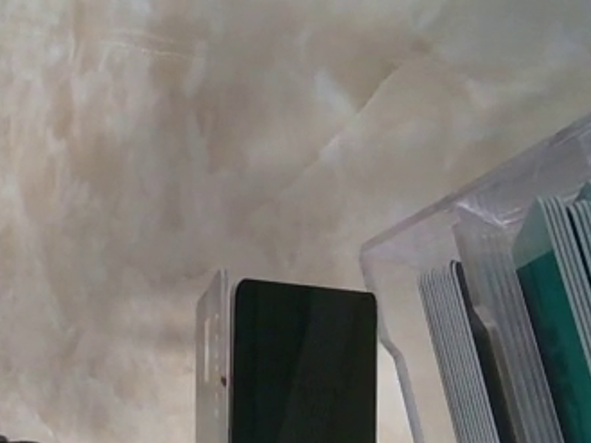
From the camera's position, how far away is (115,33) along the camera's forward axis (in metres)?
0.379

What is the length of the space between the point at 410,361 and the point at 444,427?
0.022 meters

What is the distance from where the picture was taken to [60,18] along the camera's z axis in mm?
442

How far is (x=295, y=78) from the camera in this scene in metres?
0.266

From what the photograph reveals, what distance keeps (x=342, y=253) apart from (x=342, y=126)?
0.142 feet

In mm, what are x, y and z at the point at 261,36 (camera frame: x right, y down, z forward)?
(-14, -71, 282)

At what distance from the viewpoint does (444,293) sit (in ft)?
0.467

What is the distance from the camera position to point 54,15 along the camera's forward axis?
0.447 metres

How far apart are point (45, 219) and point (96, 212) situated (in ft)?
0.262

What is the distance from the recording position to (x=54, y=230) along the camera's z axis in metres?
0.449

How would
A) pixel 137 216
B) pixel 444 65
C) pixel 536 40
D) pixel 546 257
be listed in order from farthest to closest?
1. pixel 137 216
2. pixel 444 65
3. pixel 536 40
4. pixel 546 257

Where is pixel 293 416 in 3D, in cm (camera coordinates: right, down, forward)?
(0.0, 2.8, 9.8)

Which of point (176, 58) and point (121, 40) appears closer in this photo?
point (176, 58)

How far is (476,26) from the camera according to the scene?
8.16 inches

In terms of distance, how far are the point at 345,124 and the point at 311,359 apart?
0.503 feet

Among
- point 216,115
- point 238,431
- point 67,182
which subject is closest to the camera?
point 238,431

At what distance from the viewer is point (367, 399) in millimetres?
108

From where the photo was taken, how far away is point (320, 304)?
0.347 ft

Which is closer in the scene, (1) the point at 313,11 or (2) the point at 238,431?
(2) the point at 238,431

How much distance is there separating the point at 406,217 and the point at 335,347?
0.123m

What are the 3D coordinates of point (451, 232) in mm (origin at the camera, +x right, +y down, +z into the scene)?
(32, 3, 150)

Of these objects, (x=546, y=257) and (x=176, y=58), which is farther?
(x=176, y=58)

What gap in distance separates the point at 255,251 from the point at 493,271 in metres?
0.150
